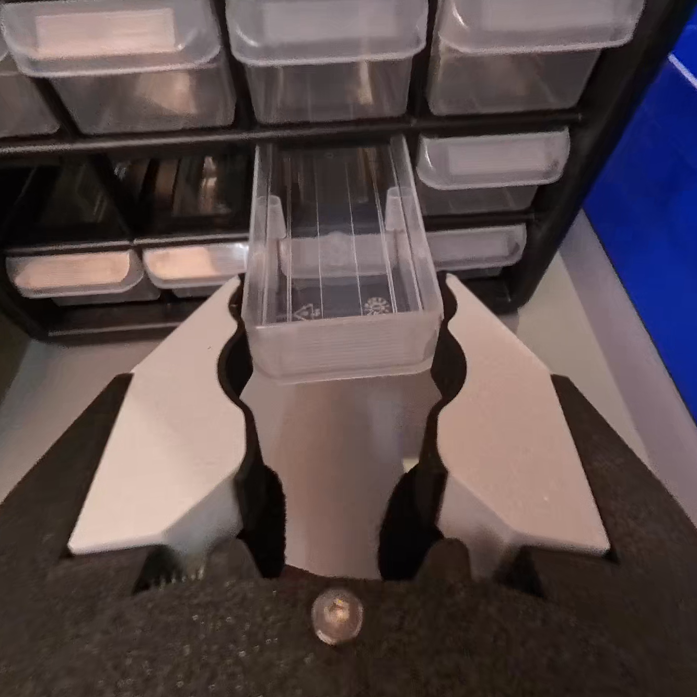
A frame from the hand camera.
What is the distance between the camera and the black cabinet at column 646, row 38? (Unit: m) About 0.117 m
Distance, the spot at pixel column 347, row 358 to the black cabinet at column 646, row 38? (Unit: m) About 0.126 m
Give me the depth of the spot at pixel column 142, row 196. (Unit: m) About 0.192 m
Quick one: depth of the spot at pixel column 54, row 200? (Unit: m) About 0.193 m
